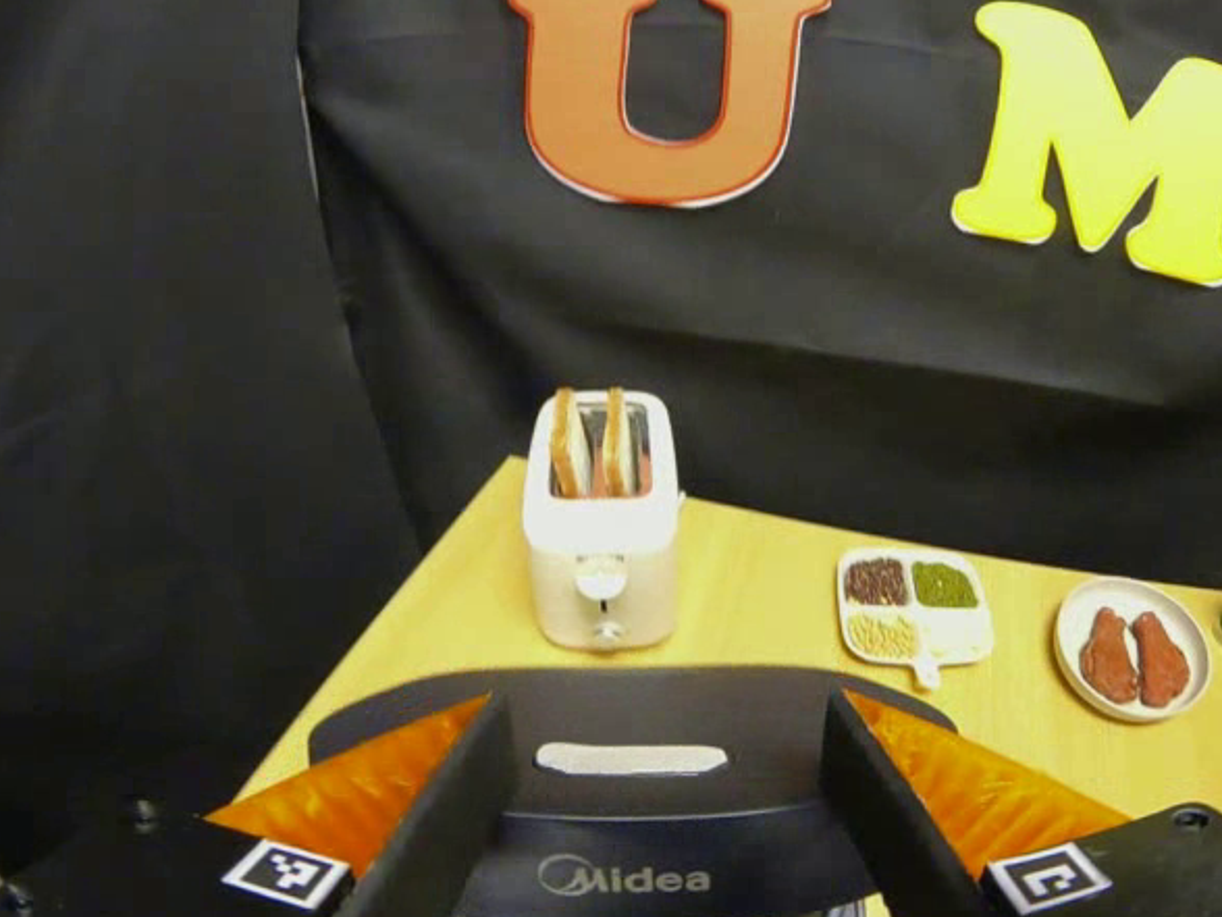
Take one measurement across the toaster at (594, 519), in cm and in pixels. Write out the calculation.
Physical size: about 11.1 cm
Opposite edges: (522, 519), (678, 519)
Size in pixels = 678 - 522 = 156 px
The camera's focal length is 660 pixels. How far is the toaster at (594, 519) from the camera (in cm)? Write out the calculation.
Depth = focal length * physical size / size in pixels = 660 * 11.1 / 156 = 47.0 cm
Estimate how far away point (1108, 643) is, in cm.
51.3
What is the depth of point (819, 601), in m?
0.586
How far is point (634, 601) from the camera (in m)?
0.476
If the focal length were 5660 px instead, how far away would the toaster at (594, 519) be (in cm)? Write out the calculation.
Depth = focal length * physical size / size in pixels = 5660 * 11.1 / 156 = 402.7 cm
